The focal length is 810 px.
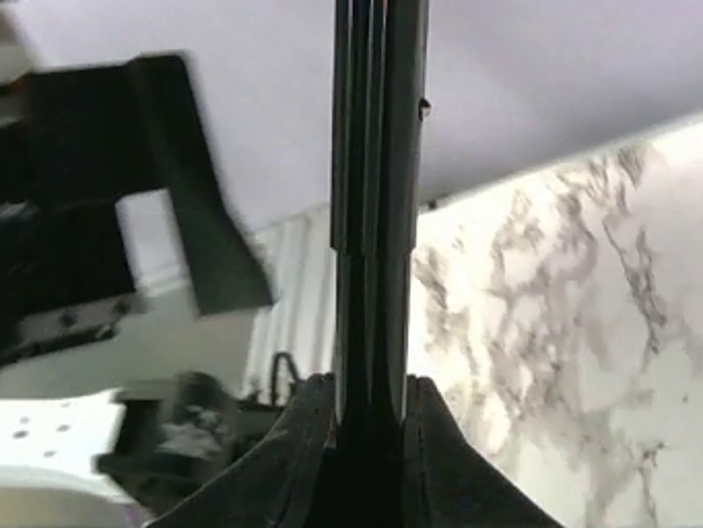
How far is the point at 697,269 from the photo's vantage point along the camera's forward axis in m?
0.522

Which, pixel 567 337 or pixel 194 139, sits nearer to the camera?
pixel 194 139

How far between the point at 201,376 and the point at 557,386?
237mm

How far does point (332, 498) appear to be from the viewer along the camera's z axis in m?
0.086

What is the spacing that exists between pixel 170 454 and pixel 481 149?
0.367 m

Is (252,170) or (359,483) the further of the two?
(252,170)

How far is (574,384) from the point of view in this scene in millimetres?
527

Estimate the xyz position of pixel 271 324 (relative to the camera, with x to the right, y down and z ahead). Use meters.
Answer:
(-0.071, 0.055, 0.732)

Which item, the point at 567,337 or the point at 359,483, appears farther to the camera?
the point at 567,337

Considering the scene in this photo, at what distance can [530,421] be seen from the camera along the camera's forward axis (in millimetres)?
530

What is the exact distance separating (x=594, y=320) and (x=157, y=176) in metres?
0.346

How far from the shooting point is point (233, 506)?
0.084m

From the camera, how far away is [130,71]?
311 millimetres

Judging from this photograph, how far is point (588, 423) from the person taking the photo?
506 mm

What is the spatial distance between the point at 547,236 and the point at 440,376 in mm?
135

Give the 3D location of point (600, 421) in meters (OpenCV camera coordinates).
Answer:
(0.159, 0.100, 0.502)

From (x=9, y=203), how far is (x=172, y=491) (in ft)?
0.850

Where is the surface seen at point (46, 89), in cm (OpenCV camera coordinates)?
(-11.0, -6.3, 30.1)

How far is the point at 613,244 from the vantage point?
0.572 m

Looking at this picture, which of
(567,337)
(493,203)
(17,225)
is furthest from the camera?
(493,203)

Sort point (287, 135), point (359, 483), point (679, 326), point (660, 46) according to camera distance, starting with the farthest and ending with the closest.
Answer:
point (287, 135) > point (660, 46) > point (679, 326) > point (359, 483)

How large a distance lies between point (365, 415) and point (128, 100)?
9.23 inches

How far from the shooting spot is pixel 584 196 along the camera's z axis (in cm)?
61.1
